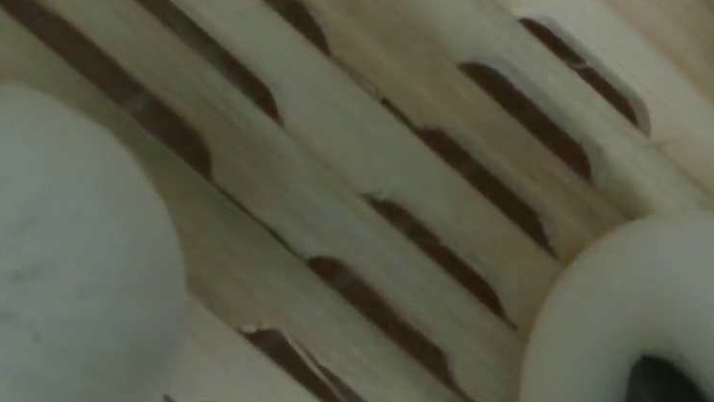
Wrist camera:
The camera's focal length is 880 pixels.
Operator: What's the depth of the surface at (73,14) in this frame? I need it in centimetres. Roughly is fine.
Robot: 12
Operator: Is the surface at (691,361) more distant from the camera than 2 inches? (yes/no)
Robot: yes
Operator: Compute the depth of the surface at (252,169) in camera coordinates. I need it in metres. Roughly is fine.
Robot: 0.13
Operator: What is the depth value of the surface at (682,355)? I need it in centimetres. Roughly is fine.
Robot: 11
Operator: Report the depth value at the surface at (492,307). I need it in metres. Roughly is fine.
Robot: 0.14
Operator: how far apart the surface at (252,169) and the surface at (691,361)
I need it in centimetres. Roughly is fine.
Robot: 6
